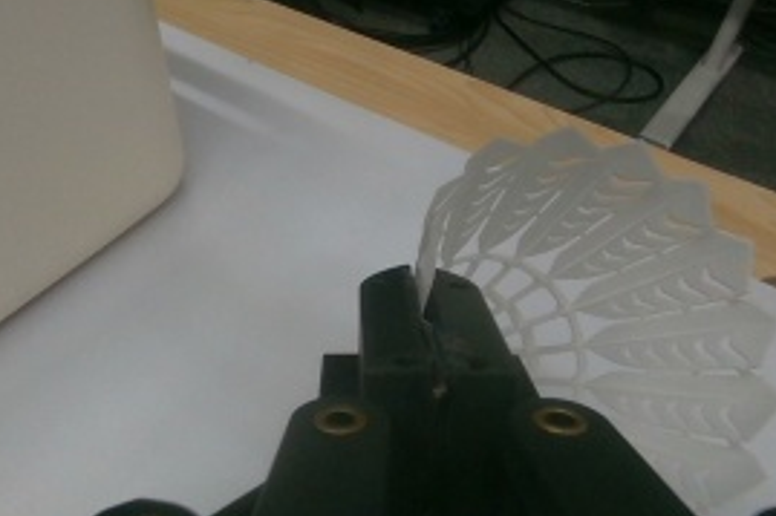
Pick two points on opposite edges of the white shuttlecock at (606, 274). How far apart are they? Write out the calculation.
Actual span ≈ 8.7 cm
Opposite edges: (486, 148), (757, 431)
Span in pixels = sqrt((757 - 486)^2 + (431 - 148)^2) = 392 px
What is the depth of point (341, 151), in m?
0.355
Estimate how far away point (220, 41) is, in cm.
46.7
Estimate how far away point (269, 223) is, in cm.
32.0
